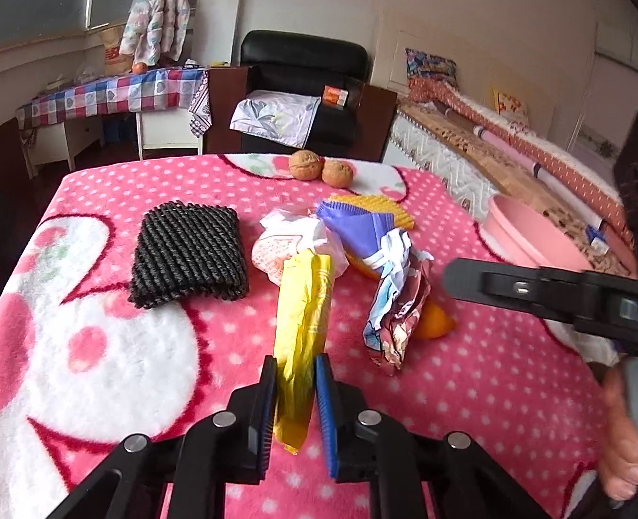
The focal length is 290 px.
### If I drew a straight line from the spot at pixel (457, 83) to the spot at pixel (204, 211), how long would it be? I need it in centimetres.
about 220.5 centimetres

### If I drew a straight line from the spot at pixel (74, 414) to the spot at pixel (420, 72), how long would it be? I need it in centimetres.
about 213.8 centimetres

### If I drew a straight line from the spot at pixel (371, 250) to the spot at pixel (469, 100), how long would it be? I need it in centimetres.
about 148.1 centimetres

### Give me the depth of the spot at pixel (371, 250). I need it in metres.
about 0.196 metres

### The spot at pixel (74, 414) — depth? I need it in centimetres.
about 9.5 centimetres

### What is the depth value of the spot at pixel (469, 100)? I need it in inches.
about 46.8 inches

